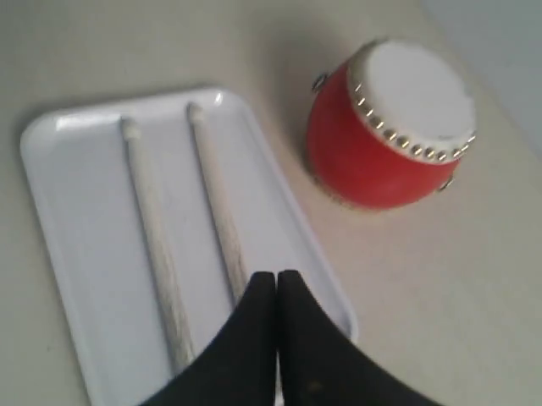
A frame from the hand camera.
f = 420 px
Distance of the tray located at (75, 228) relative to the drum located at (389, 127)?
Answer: 24.0 cm
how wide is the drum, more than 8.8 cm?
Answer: yes
